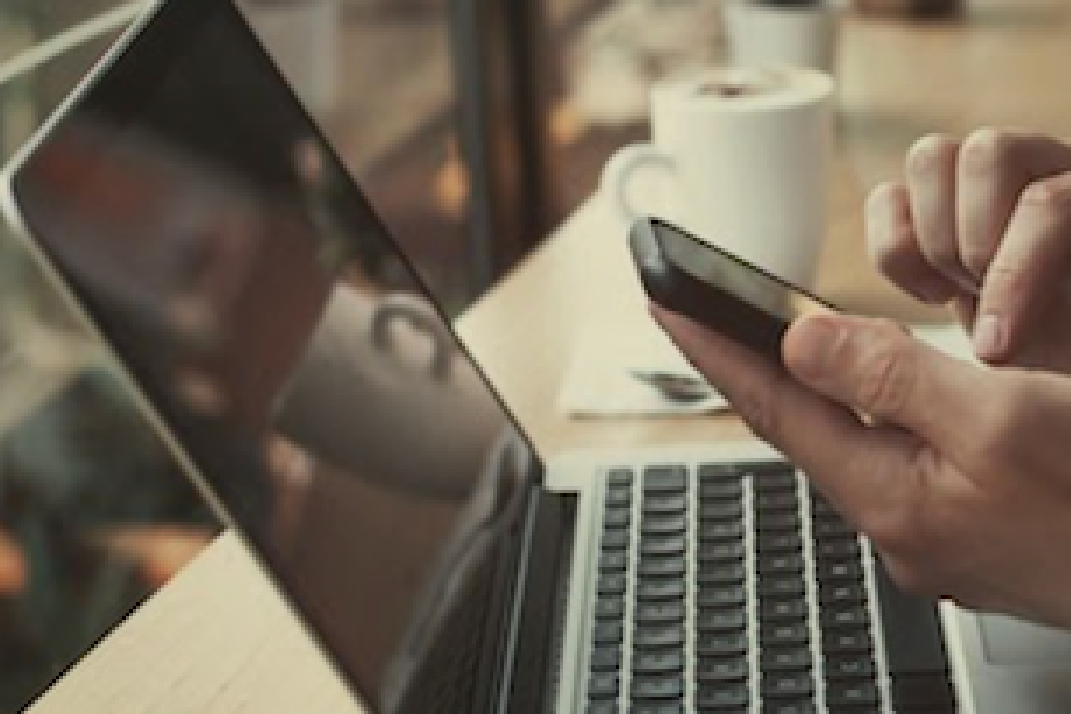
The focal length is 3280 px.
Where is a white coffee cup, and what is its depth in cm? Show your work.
Location: (736, 162)
Edge pixels: (617, 152), (824, 187)
Size in pixels = sqrt((824 - 617)**2 + (187 - 152)**2) = 210 px
Real size ~ 11.2 cm
Depth = focal length * real size / size in pixels = 3280 * 11.2 / 210 = 174.9 cm
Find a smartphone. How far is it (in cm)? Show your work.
Location: (715, 288)
Edge pixels: (631, 239), (789, 327)
Size in pixels = sqrt((789 - 631)**2 + (327 - 239)**2) = 181 px
Real size ~ 6.7 cm
Depth = focal length * real size / size in pixels = 3280 * 6.7 / 181 = 121.4 cm
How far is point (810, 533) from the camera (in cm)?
137.4
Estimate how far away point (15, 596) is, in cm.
206.6
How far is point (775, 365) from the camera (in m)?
1.224
